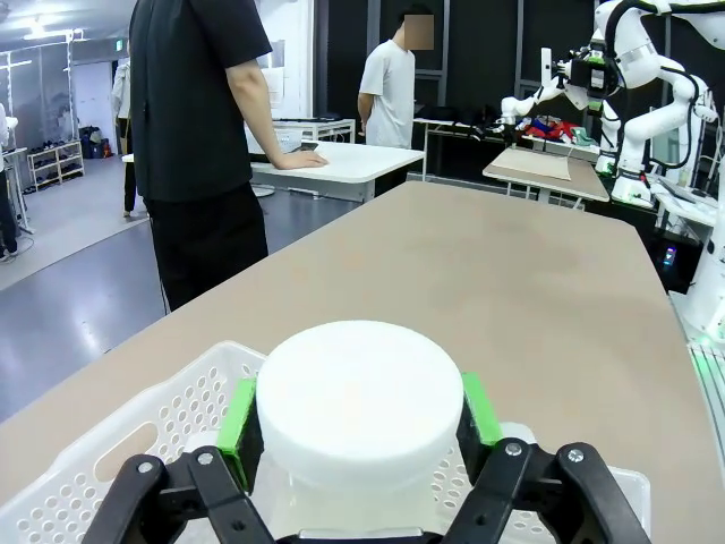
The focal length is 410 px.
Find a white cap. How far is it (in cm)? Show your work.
Position in the image: (360, 397)
Endpoints: (257, 405), (461, 405)
Size in the image = 461 - 257 = 204 px
True size ≈ 5.5 cm
Depth = focal length × true size / size in the image = 410 × 5.5 / 204 = 11.1 cm
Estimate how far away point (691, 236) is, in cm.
223.5
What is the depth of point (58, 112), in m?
5.002
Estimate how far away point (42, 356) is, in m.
1.662
